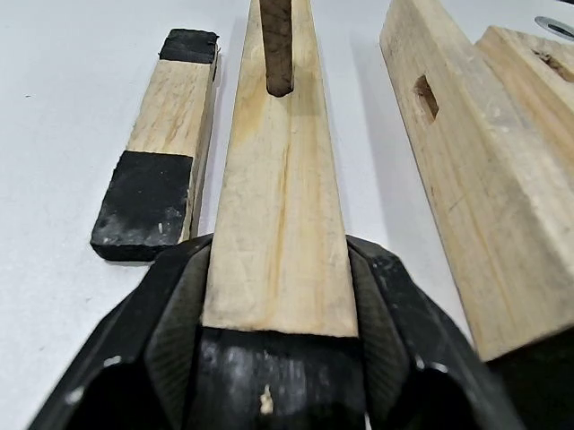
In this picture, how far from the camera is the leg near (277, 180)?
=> about 9.7 cm
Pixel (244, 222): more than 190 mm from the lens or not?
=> no
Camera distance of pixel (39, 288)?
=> about 9.6 cm
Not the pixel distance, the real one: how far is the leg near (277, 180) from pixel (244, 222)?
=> about 2.1 cm
